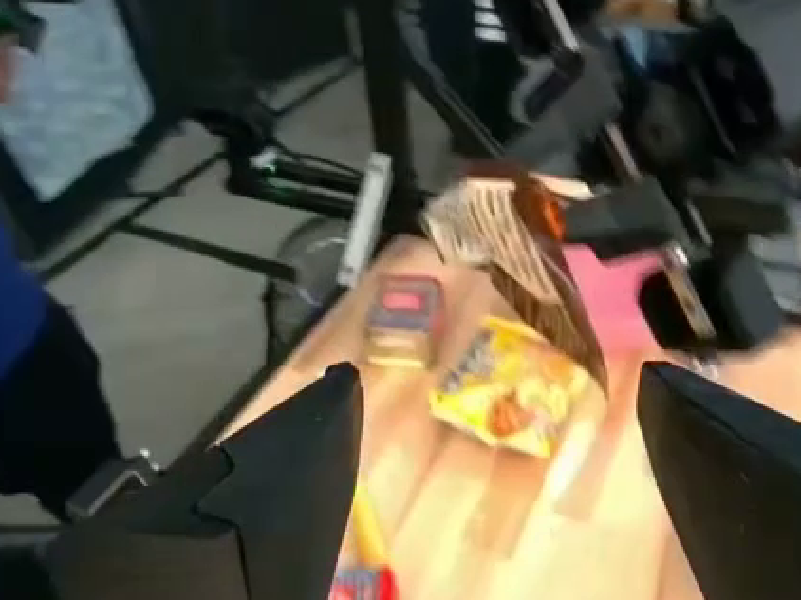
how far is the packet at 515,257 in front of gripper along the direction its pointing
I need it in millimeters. approx. 89 millimeters
